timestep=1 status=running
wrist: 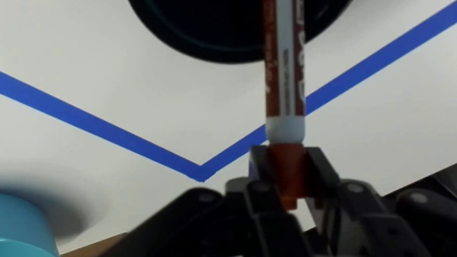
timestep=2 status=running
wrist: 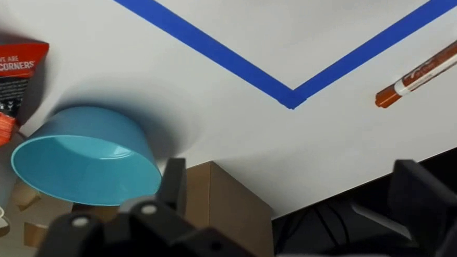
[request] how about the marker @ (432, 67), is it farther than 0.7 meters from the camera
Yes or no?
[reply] No.
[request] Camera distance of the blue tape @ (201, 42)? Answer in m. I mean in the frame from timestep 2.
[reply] 0.380
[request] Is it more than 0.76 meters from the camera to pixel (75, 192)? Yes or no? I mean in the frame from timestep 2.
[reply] No.
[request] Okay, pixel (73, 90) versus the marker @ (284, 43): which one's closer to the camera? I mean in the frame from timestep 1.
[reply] marker @ (284, 43)
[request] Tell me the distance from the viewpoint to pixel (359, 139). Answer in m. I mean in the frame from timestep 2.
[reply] 0.527
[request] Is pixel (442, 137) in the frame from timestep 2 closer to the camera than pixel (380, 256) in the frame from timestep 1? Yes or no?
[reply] No.
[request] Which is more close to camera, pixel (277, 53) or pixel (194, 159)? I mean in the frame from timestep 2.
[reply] pixel (277, 53)
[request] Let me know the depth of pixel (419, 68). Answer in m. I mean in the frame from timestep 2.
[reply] 0.410
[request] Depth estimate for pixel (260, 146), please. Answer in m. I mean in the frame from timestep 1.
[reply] 0.167
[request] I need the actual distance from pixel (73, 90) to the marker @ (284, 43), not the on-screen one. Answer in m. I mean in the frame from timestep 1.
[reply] 0.220
